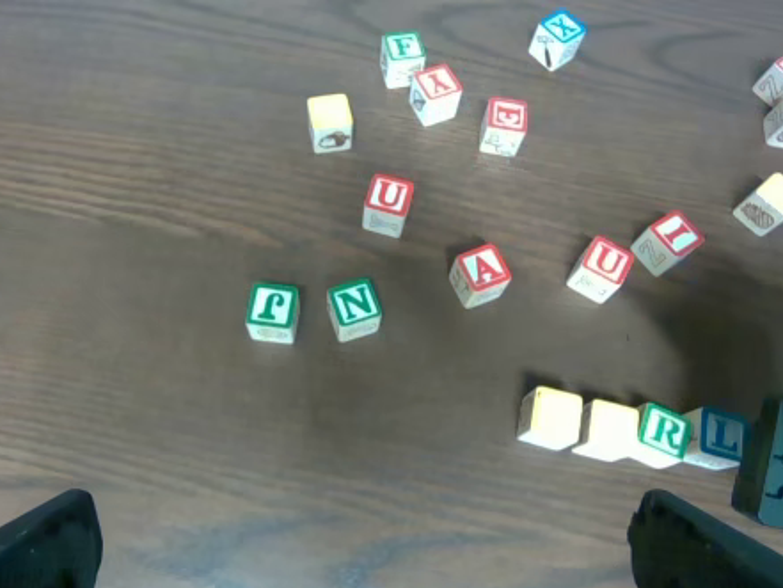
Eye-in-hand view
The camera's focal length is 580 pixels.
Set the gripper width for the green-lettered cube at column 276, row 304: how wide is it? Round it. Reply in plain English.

Edge to edge, the green-lettered cube at column 276, row 304 spans 3 cm.

